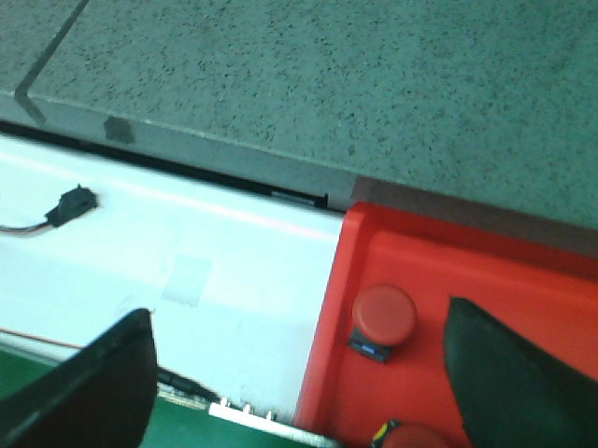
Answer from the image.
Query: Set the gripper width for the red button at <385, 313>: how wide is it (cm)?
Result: About 3.8 centimetres.
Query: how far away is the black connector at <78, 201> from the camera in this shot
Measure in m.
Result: Looks like 0.392 metres.
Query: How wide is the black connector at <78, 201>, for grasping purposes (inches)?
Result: I'd estimate 0.9 inches.
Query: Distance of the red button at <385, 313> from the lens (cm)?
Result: It's 28.0 centimetres away.
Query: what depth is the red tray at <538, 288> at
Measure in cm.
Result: That's 35.8 centimetres.
